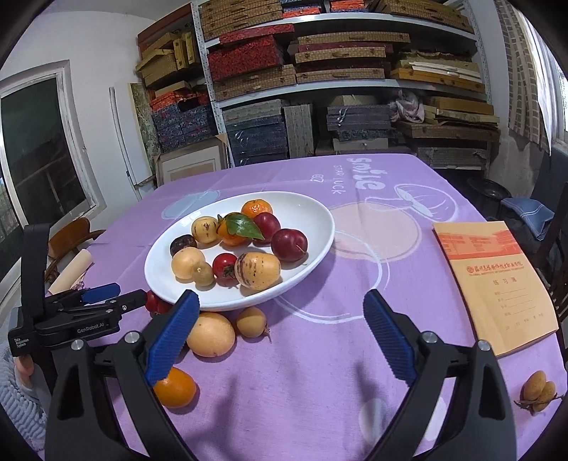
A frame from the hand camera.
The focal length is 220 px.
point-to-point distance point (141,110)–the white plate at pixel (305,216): 178.9 cm
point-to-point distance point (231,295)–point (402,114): 148.1 cm
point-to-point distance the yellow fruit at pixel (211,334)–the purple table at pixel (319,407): 10.9 cm
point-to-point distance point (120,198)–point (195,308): 162.7 cm
